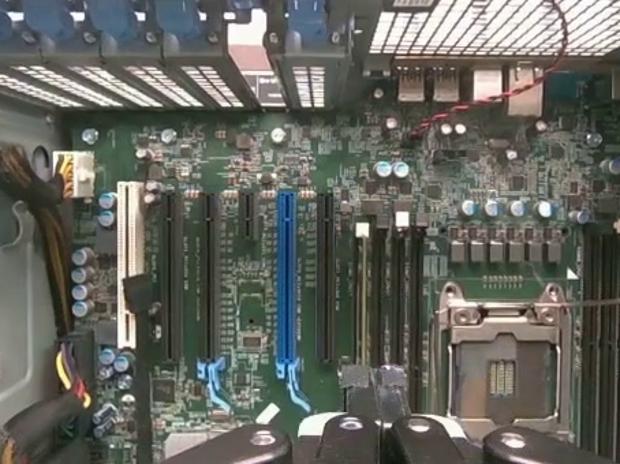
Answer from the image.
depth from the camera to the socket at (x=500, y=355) Approximately 287 mm.
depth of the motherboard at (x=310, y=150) Approximately 287 mm.
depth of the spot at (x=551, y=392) Approximately 288 mm.
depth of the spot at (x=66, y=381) Approximately 259 mm.
